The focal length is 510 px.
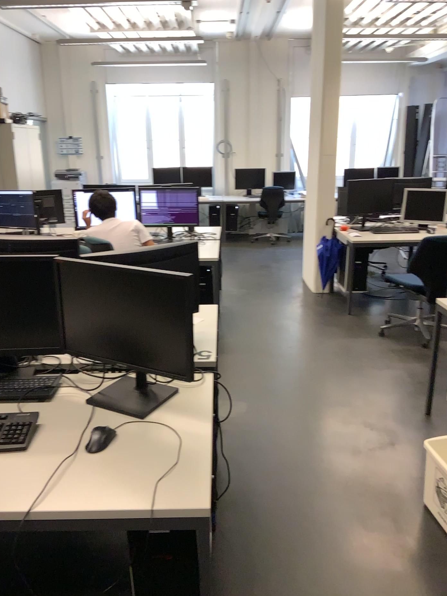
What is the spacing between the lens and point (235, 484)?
2.49 m

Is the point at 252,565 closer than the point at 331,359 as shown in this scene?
Yes

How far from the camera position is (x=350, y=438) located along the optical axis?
2.87 m

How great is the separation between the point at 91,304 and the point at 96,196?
2.77 metres

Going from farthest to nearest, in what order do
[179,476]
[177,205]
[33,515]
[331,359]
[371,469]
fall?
[177,205] > [331,359] > [371,469] > [179,476] > [33,515]

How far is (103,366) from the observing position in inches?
78.9

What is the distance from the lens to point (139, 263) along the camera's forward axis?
1836 millimetres

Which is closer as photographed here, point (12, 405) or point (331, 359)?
point (12, 405)

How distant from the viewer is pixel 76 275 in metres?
1.79

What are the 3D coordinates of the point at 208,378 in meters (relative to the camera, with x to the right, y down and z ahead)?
(-0.06, 0.32, 2.05)

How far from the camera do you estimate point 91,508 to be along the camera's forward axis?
1295 mm

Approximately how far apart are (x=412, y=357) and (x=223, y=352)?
147 cm

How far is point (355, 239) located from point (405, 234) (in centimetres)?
48

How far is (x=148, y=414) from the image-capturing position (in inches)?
67.7

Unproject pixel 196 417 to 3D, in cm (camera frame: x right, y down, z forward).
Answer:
(-9, 39, 170)

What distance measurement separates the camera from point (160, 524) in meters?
1.56

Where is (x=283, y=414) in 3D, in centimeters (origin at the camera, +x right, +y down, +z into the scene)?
(37, 71, 314)

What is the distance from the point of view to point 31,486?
1.36m

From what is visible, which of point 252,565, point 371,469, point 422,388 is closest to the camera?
point 252,565

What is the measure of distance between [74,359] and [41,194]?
10.2 ft

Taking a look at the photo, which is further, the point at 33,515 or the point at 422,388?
the point at 422,388

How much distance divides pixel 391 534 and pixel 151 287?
4.90ft

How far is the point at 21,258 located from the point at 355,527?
69.2 inches
